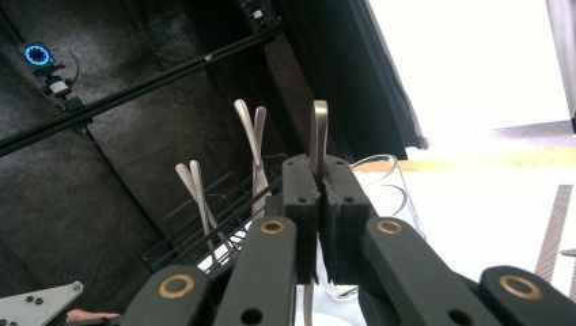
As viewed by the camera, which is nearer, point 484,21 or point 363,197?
point 363,197

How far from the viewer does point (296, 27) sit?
143.7 centimetres

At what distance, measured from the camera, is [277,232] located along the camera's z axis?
71 millimetres

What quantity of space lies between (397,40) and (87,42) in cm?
155.5

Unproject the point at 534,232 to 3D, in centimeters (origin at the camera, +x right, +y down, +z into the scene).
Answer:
(23.5, 6.7, 27.8)

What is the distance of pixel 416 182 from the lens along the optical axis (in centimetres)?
44.9

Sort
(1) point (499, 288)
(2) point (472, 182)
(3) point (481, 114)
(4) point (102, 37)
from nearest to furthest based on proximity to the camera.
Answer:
1. (1) point (499, 288)
2. (2) point (472, 182)
3. (4) point (102, 37)
4. (3) point (481, 114)

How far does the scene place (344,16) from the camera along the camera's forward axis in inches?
52.33

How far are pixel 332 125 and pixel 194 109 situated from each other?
0.740m

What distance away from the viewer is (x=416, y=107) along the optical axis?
6.180ft

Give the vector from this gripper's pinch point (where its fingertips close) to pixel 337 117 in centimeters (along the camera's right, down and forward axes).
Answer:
(26.6, -24.9, 149.2)

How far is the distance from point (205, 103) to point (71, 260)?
0.746 meters

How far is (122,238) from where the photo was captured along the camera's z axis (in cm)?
108.9

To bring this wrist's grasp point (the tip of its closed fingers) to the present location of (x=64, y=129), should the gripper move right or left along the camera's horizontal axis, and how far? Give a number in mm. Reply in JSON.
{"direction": "left", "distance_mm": 735}

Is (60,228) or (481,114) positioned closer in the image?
(60,228)

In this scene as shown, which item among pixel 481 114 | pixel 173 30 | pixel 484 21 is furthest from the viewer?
pixel 481 114

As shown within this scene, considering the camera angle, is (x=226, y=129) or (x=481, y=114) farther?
(x=481, y=114)

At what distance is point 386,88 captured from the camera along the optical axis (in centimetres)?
139.8

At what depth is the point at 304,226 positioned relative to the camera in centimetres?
8.2

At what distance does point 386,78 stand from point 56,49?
1.534 meters

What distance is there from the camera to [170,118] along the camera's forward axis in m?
1.194

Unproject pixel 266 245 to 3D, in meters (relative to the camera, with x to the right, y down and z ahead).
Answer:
(-0.004, 0.019, 0.066)

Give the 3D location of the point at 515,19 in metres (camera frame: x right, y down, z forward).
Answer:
(1.030, -0.642, 1.320)

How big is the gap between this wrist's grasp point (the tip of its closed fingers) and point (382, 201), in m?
0.192

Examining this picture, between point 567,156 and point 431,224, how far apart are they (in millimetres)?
197

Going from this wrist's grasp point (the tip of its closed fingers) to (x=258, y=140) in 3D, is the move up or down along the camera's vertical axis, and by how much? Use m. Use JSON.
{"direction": "up", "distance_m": 0.038}

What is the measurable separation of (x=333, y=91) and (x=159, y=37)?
84.6cm
